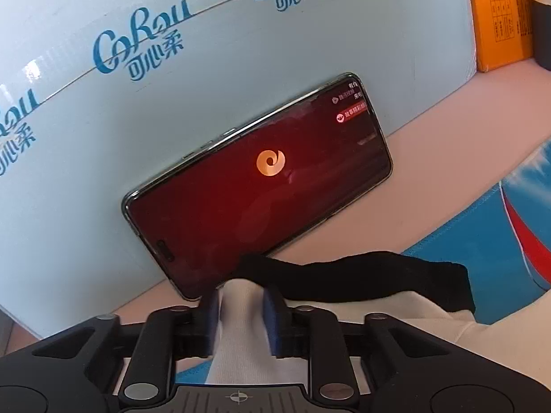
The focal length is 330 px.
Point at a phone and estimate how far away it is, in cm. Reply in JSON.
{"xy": [275, 176], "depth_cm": 18.8}
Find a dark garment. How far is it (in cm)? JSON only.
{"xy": [371, 275], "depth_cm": 14.5}
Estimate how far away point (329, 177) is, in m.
0.20
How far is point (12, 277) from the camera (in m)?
0.17
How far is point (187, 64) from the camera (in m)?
0.15
